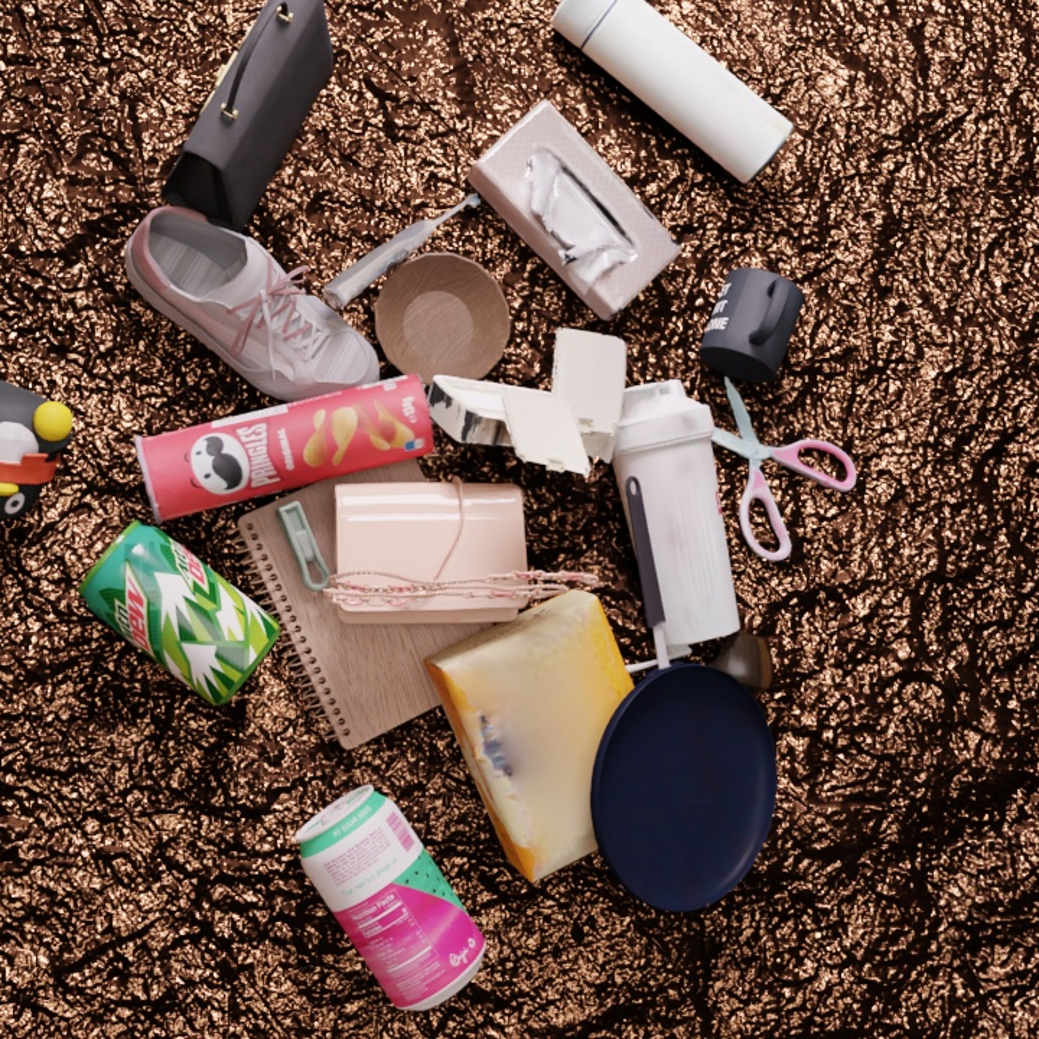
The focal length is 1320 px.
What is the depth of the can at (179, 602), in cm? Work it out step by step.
Opposite edges: (104, 552), (254, 671)
Actual size ≈ 15.1 cm
Size in the image = sqrt((254 - 104)^2 + (671 - 552)^2) = 191 px
Distance from the camera = focal length * actual size / size in the image = 1320 * 15.1 / 191 = 104.4 cm
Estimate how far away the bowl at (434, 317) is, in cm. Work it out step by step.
Opposite edges: (375, 317), (510, 318)
Actual size ≈ 11.5 cm
Size in the image = sqrt((510 - 375)^2 + (318 - 317)^2) = 135 px
Distance from the camera = focal length * actual size / size in the image = 1320 * 11.5 / 135 = 112.4 cm
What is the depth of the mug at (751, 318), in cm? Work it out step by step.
Opposite edges: (771, 272), (732, 378)
Actual size ≈ 9.8 cm
Size in the image = sqrt((771 - 732)^2 + (378 - 272)^2) = 113 px
Distance from the camera = focal length * actual size / size in the image = 1320 * 9.8 / 113 = 114.5 cm
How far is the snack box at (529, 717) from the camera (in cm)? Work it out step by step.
Opposite edges: (498, 625), (592, 853)
Actual size ≈ 20.2 cm
Size in the image = sqrt((592 - 498)^2 + (853 - 625)^2) = 247 px
Distance from the camera = focal length * actual size / size in the image = 1320 * 20.2 / 247 = 108.0 cm
